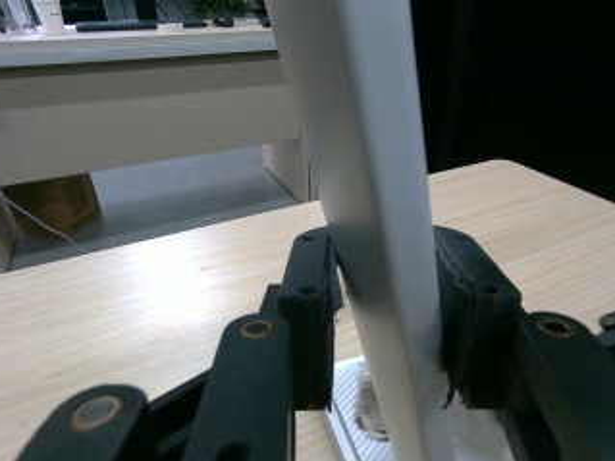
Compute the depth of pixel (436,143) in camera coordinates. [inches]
Approximately 63.0 in.
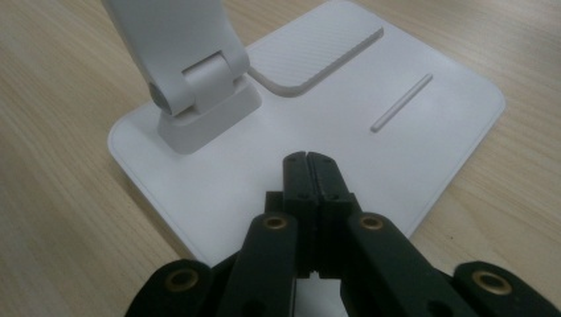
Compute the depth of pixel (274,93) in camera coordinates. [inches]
Approximately 5.7 in.
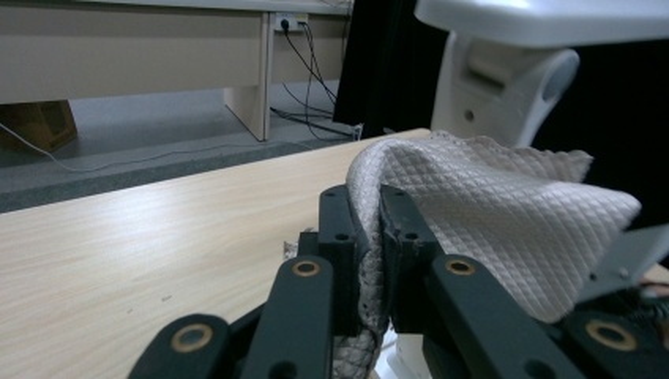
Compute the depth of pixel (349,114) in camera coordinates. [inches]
Approximately 71.9 in.
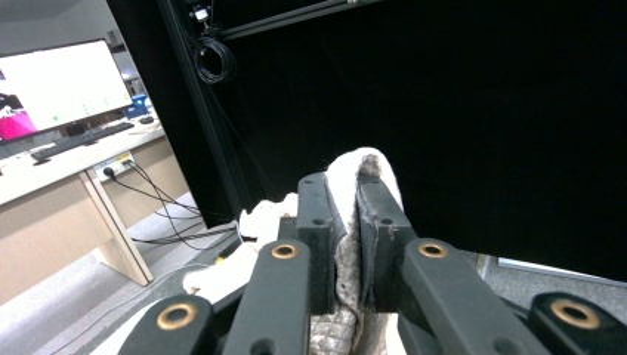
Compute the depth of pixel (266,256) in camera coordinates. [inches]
Approximately 2.7 in.
